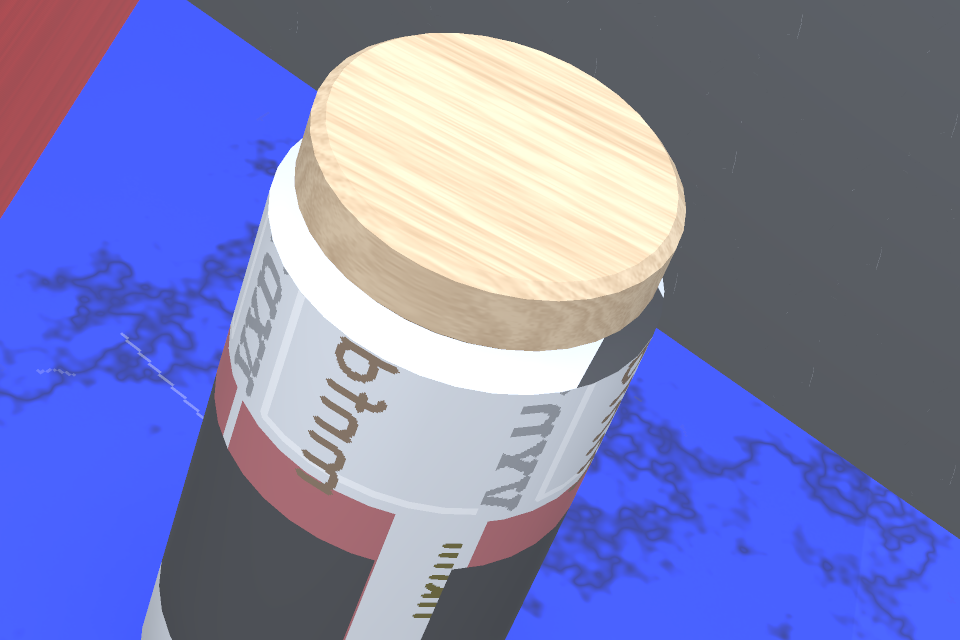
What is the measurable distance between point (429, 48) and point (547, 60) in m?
0.021

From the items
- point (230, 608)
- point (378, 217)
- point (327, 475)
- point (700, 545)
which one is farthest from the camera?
point (700, 545)

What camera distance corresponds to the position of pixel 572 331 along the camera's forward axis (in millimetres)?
325

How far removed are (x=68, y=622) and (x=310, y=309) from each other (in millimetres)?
129

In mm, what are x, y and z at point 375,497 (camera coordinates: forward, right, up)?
(345, -17, -29)

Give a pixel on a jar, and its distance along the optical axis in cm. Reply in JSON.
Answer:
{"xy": [421, 350], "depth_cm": 32.6}

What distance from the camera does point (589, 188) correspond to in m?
0.336

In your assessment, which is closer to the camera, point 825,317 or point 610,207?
point 610,207

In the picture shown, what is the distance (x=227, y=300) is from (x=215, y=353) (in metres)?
0.018

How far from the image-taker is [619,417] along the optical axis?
0.514 metres

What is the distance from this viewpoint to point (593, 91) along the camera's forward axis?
1.163 feet

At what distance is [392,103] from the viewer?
1.106 feet

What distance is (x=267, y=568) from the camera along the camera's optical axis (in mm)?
366

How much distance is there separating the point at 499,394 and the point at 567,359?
0.042 feet

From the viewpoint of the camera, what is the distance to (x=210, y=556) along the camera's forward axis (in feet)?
1.238

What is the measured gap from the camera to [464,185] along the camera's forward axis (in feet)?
1.076

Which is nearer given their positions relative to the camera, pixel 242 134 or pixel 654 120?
pixel 242 134

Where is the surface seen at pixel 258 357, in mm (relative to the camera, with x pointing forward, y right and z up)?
(347, -36, -6)
